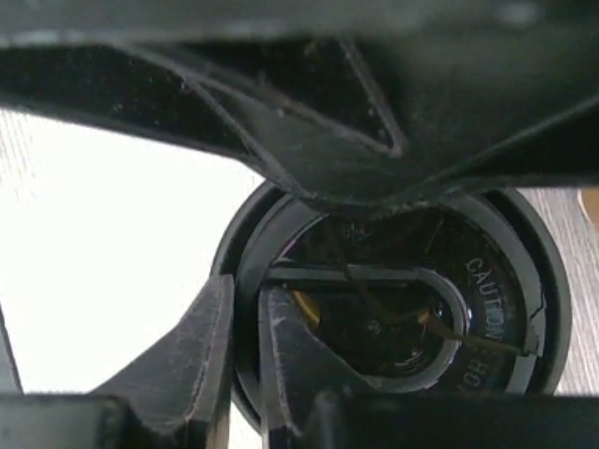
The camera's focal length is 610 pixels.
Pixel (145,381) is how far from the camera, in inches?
It's 3.3 inches away.

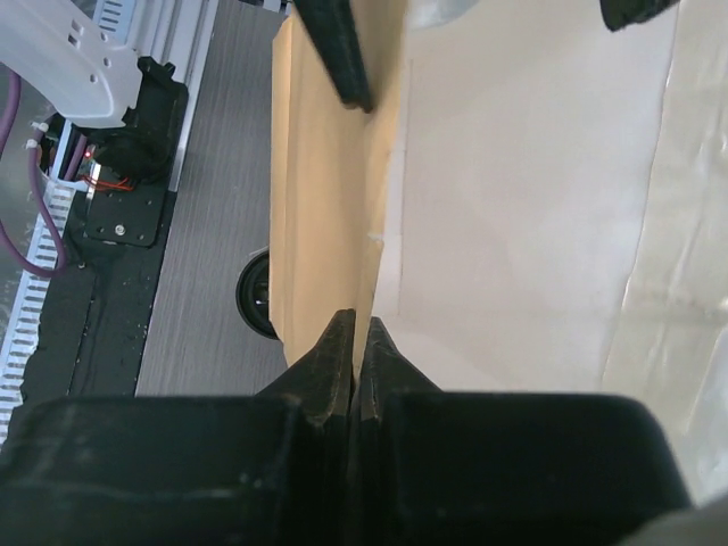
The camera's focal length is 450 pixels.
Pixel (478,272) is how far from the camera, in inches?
It's 14.3 inches away.

